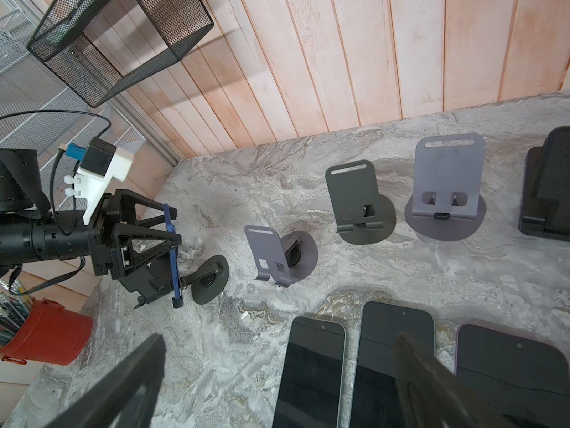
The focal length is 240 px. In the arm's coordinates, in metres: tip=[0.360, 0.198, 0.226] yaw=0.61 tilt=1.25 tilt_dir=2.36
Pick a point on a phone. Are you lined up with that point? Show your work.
Phone: at (307, 404)
Where the gripper would land, going straight down: (381, 406)
Error right in the image ~ -0.078 m
Error up in the image ~ 0.003 m
Image right, in the arm's axes = (cos(yaw), sin(yaw)) = (cos(0.61), sin(0.61)) = (0.820, 0.573)
Image up, in the arm's axes = (-sin(yaw), cos(yaw)) = (-0.573, 0.820)
Move = error right * image right + error up * image up = -0.078 * (0.820, 0.573) + 0.003 * (-0.573, 0.820) = (-0.066, -0.042) m
Target = tip + move = (0.360, 0.198) + (-0.066, -0.042) = (0.294, 0.156) m
Distance to move = sqrt((-0.066)**2 + (-0.042)**2) = 0.078 m
Lined up (within 0.02 m)? 0.078 >= 0.02, so no
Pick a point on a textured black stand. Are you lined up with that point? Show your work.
Textured black stand: at (559, 177)
Where the gripper would land, going straight down: (381, 406)
Error right in the image ~ 0.205 m
Error up in the image ~ 0.143 m
Image right, in the arm's axes = (cos(yaw), sin(yaw)) = (cos(0.61), sin(0.61)) = (0.820, 0.573)
Image up, in the arm's axes = (-sin(yaw), cos(yaw)) = (-0.573, 0.820)
Move = error right * image right + error up * image up = 0.205 * (0.820, 0.573) + 0.143 * (-0.573, 0.820) = (0.086, 0.235) m
Target = tip + move = (0.360, 0.198) + (0.086, 0.235) = (0.446, 0.433) m
Distance to move = sqrt(0.086**2 + 0.235**2) = 0.250 m
Lined up (within 0.02 m)? 0.250 >= 0.02, so no
